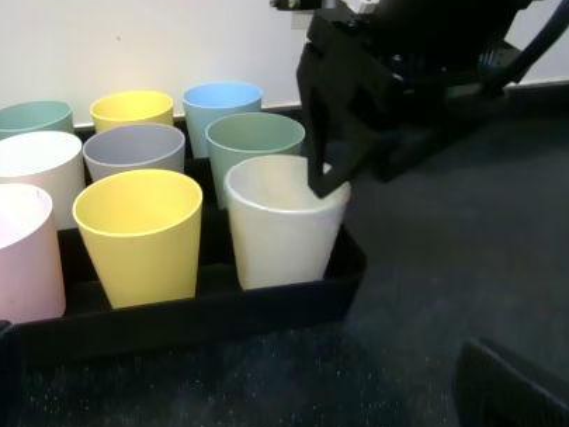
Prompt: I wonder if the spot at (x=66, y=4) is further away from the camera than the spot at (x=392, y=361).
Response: yes

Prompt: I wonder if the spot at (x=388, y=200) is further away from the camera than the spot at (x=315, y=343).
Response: yes

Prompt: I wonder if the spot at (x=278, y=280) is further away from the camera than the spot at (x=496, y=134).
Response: no

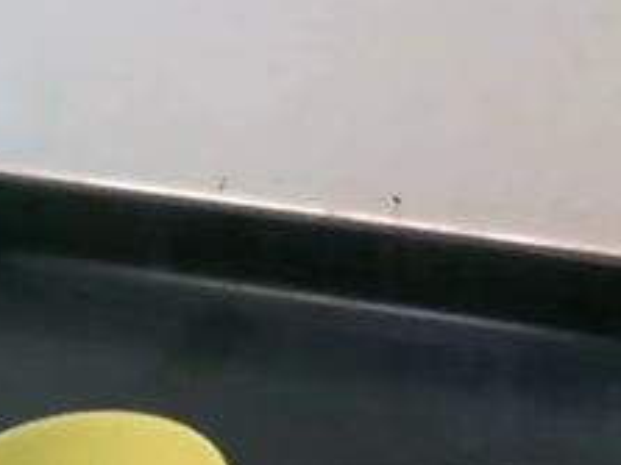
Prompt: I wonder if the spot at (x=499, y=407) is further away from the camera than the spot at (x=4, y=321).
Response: no

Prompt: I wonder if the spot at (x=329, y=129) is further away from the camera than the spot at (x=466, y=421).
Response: yes

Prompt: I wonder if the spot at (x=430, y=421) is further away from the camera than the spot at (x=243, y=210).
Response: no

